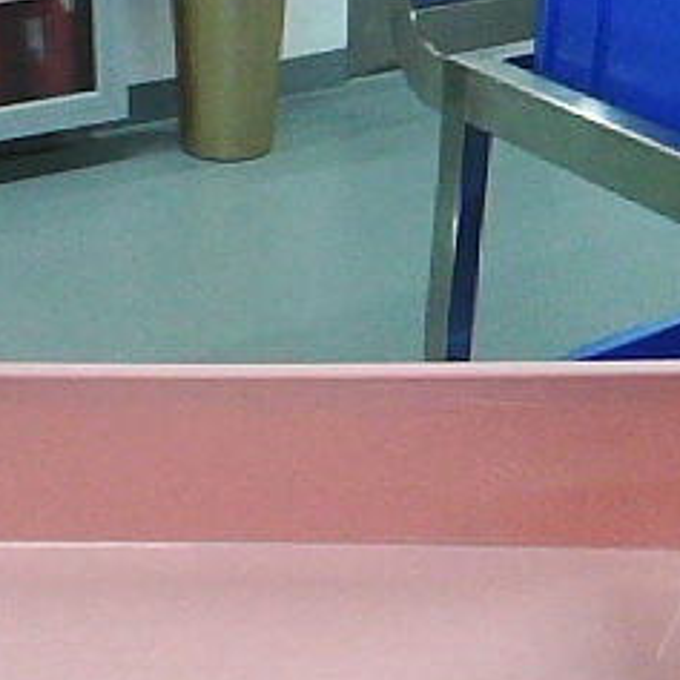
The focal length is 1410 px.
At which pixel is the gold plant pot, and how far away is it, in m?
(228, 4), 3.319 m
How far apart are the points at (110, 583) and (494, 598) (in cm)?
12.7
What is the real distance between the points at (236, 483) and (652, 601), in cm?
14.3
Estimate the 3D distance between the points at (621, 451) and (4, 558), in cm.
20.4
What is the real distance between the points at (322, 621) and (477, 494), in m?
0.066
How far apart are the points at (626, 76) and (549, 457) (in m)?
0.977
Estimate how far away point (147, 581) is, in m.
0.470
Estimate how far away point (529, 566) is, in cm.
46.9
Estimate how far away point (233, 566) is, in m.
0.473
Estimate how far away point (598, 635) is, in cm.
45.5
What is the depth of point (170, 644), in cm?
45.5
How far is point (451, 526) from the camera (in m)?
0.460
